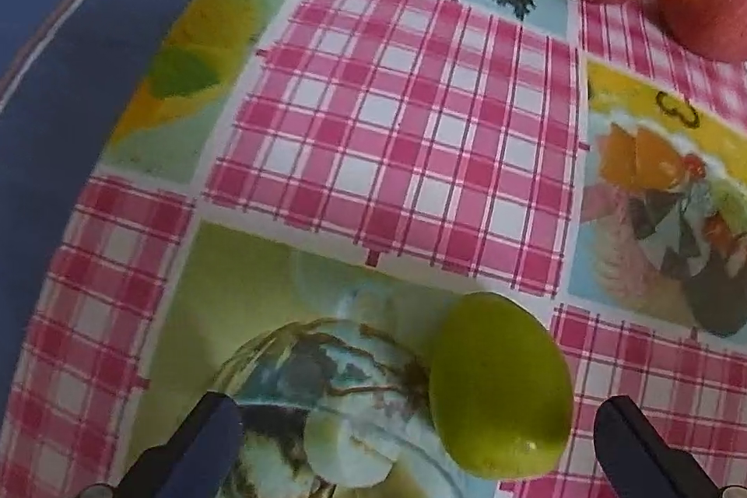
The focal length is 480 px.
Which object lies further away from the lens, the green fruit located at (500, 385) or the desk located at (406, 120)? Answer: the desk
